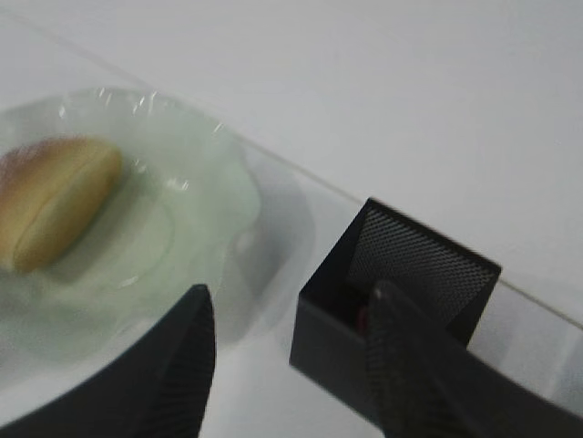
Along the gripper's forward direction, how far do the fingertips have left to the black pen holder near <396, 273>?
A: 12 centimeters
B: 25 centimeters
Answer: A
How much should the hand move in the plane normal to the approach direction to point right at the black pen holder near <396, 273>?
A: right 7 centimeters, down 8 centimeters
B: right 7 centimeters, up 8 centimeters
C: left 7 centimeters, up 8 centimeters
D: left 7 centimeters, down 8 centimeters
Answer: A
